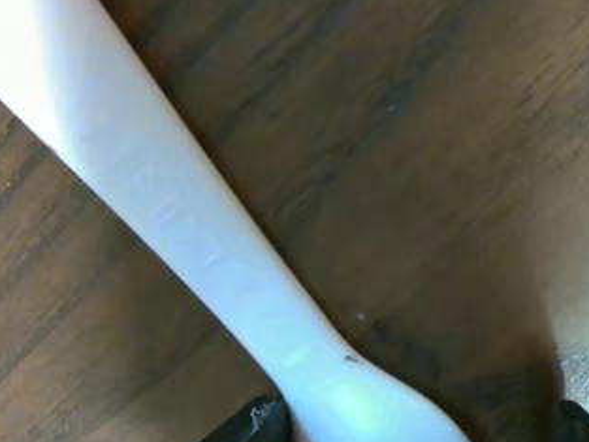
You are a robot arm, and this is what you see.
**Say the depth of the surface at column 495, row 341. Use cm. Roughly is fine. Reply in plain English.**
About 9 cm.

**Camera distance of the surface at column 446, row 243 in cm? Roughly is fine. Reply in plain English.**
Depth: 9 cm.

**Tell me the distance from the camera to the surface at column 495, row 130. Use cm. Roughly is fine. Reply in plain English.**
The camera is 8 cm from the surface at column 495, row 130.

**Along the viewing direction, how far away is the surface at column 379, row 260 in cm? Roughly is fine. Reply in plain English.**
9 cm, roughly.

**distance from camera to the surface at column 74, row 399 in cm? Roughly is fine. Reply in plain English.**
Around 11 cm.

**Distance of the surface at column 10, row 63 from the lens in cm? Roughly is fine. Reply in plain English.**
Looks like 9 cm.

**distance camera the surface at column 341, row 83
Use cm. Roughly is fine. Reply in plain English.**
Around 9 cm.

